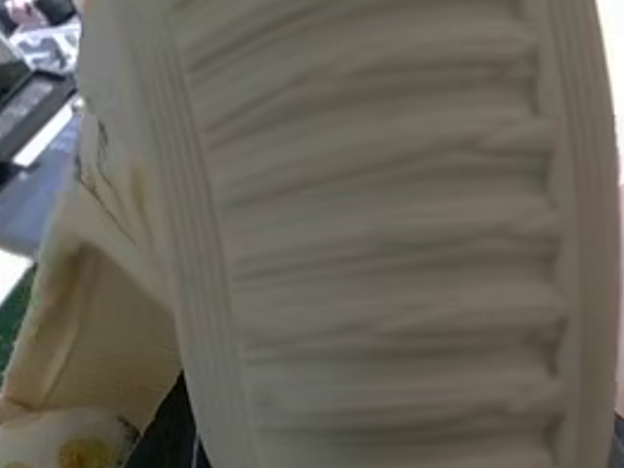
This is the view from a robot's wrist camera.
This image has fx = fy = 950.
pixel x=541, y=457 distance from viewpoint - 0.059m
pixel x=170, y=13 distance from viewpoint - 0.065m
pixel x=300, y=208 distance from viewpoint - 0.060m
pixel x=398, y=335 distance from viewpoint - 0.057m
pixel x=173, y=165 distance from viewpoint - 0.065m
pixel x=567, y=204 distance from viewpoint - 0.061m
pixel x=323, y=218 distance to camera - 0.060m
pixel x=541, y=457 ↔ pixel x=300, y=208 distance - 0.022m
